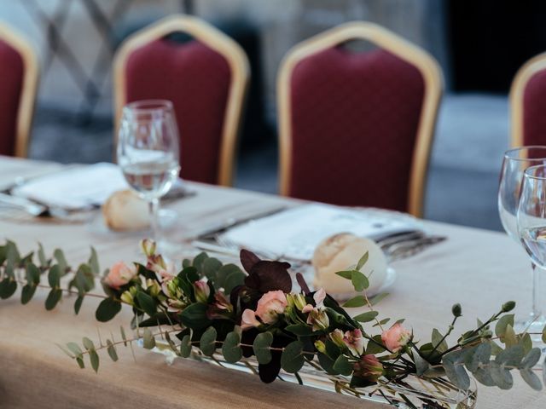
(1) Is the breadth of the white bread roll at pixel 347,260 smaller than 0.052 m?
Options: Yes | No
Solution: No
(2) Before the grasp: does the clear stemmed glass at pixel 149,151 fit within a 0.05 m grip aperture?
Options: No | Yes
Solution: No
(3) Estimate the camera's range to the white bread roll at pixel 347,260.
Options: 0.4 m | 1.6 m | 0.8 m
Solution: 1.6 m
